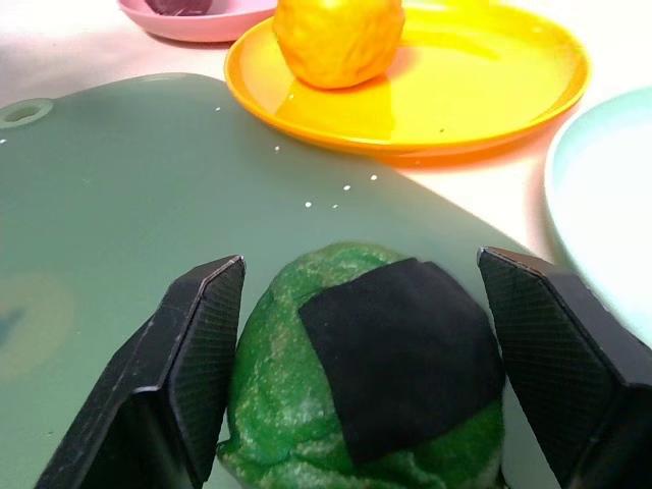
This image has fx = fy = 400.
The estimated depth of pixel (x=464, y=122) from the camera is 19.8 cm.
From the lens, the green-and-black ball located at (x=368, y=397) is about 6.6 cm away.
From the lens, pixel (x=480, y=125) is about 19.4 cm away.
